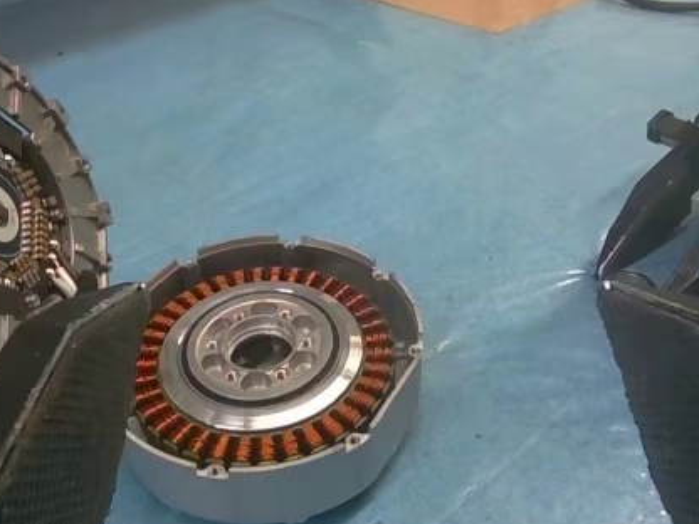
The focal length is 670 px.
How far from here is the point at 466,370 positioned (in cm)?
21.8

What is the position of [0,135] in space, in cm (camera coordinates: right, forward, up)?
(-9.2, 16.7, 3.4)

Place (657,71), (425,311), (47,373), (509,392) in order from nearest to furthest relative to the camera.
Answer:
(47,373) < (509,392) < (425,311) < (657,71)

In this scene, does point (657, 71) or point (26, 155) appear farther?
point (657, 71)

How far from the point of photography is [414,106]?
0.374 meters

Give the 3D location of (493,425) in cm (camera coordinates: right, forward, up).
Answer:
(4.2, 19.9, -4.9)

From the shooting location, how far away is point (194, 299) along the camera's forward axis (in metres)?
0.209

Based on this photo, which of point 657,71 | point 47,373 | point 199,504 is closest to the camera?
point 47,373

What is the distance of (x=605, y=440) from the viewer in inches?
7.65

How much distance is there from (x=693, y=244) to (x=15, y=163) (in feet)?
0.803

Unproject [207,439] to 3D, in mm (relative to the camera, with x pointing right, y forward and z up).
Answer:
(-36, 166, -45)

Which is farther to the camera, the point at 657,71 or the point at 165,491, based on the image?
the point at 657,71

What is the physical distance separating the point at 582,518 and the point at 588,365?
0.056 meters

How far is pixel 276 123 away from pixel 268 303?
181mm

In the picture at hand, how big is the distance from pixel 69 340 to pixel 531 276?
0.205m

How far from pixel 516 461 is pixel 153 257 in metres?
0.160

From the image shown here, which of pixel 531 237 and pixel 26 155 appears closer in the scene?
pixel 26 155

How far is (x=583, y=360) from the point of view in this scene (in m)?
0.219

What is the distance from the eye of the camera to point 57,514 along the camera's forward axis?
0.223ft

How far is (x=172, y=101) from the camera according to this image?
1.277ft

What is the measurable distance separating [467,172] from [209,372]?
0.582ft

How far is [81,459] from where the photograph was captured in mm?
74

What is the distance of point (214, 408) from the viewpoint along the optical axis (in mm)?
173
